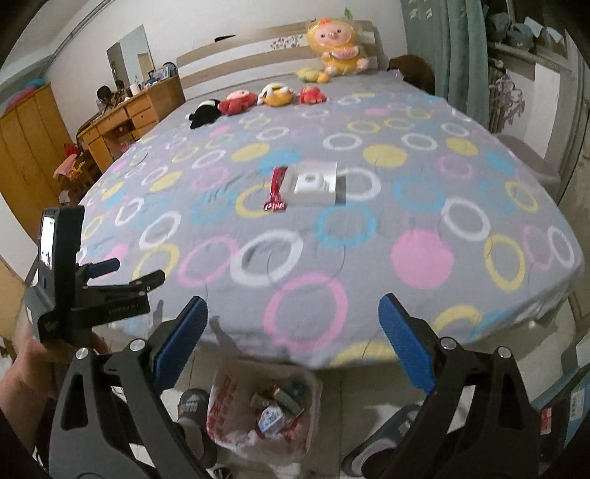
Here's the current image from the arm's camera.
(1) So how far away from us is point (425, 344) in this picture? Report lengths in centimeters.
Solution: 7 centimeters
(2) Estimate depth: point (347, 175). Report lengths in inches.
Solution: 17 inches
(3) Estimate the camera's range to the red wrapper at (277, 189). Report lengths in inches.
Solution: 16 inches
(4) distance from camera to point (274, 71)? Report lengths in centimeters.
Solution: 155 centimeters
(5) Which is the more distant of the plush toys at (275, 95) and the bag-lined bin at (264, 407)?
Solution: the plush toys
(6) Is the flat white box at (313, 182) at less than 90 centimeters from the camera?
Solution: yes
